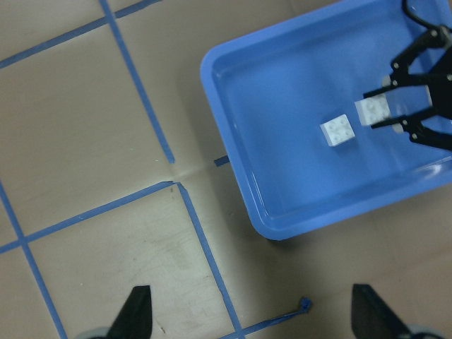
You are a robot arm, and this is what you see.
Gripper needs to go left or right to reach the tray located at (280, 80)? Right
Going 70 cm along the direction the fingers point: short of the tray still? No
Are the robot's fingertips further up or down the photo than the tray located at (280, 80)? Down
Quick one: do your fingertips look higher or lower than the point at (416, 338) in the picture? Higher
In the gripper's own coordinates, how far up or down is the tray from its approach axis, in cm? 15.2 cm up
